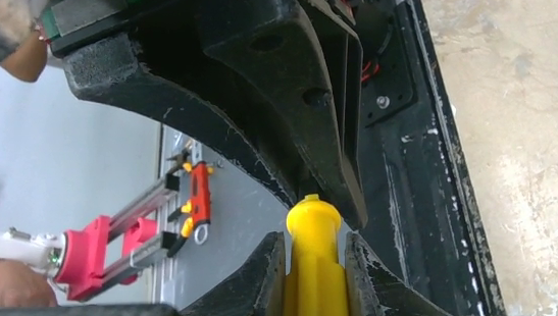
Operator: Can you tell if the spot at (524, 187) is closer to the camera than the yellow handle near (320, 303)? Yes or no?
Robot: No.
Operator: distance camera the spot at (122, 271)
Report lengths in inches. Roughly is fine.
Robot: 34 inches.
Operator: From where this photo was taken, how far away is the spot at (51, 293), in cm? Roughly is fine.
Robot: 100 centimeters.
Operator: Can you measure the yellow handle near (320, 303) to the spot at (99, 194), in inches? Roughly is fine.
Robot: 98 inches.
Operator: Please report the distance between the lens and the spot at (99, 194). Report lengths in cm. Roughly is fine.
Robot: 242 centimeters.
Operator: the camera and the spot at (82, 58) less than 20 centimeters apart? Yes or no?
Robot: Yes.
